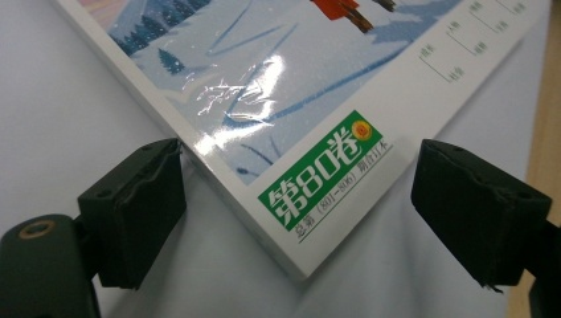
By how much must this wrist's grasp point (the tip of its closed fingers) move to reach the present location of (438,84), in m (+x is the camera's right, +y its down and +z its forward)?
(0.059, -0.035, 0.013)

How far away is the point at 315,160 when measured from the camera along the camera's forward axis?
9.4 cm

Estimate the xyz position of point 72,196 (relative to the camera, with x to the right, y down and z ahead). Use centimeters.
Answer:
(-6.9, 1.3, 9.4)

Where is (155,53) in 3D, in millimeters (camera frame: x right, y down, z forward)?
(-48, -40, 110)

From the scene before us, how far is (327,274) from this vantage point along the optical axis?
0.10m

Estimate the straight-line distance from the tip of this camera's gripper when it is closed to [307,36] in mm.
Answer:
52

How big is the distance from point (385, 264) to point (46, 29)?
0.16 meters

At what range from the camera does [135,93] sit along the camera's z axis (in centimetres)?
10.7

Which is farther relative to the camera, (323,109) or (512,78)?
(512,78)

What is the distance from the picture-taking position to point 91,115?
0.343ft

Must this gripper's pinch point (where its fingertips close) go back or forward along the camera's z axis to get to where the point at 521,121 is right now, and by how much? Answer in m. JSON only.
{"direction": "forward", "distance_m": 0.028}

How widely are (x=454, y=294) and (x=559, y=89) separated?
153 mm

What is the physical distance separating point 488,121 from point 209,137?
0.13 meters

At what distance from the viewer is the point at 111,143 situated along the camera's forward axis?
10.2cm

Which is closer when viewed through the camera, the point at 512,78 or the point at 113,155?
the point at 113,155

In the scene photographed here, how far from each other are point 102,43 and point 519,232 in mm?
140

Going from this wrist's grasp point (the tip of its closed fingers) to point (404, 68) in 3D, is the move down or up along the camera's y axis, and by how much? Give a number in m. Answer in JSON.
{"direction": "up", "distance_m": 0.041}

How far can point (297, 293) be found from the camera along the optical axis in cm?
9.7

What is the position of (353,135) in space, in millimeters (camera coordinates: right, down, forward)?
(25, -8, 99)

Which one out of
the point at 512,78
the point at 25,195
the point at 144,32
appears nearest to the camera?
the point at 25,195

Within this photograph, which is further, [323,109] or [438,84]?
[438,84]

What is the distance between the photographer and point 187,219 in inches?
3.87

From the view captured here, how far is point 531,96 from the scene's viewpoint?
0.15m

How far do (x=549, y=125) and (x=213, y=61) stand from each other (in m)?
0.19

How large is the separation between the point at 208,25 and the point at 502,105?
145 mm

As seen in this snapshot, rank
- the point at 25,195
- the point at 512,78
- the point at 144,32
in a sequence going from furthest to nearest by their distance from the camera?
1. the point at 512,78
2. the point at 144,32
3. the point at 25,195

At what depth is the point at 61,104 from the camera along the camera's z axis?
104 mm
